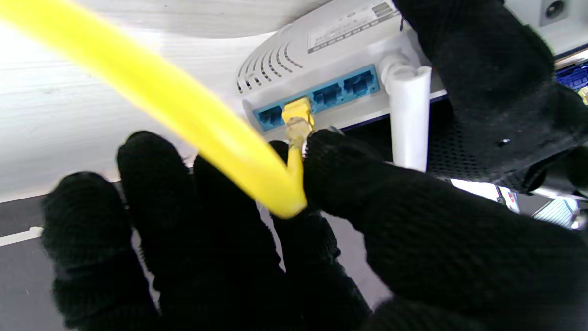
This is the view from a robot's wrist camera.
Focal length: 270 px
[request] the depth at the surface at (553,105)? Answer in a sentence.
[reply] Relative to the camera, the surface at (553,105) sits at a depth of 9.5 cm.
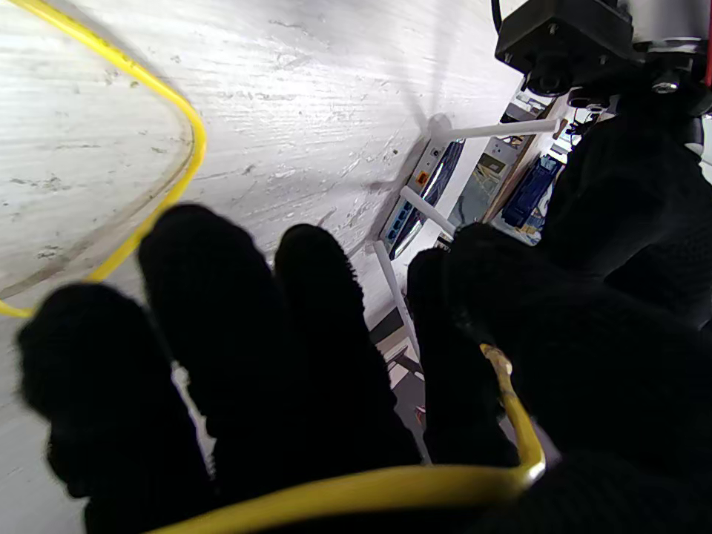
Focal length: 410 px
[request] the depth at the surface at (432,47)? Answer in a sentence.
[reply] Relative to the camera, the surface at (432,47) sits at a depth of 35.5 cm.
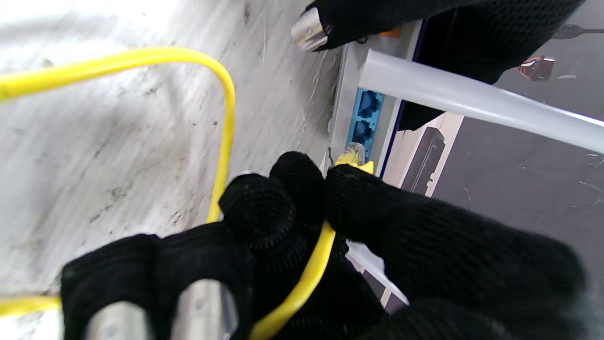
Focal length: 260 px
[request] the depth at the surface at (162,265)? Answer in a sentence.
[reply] Relative to the camera, the surface at (162,265) sits at a depth of 6.6 cm.
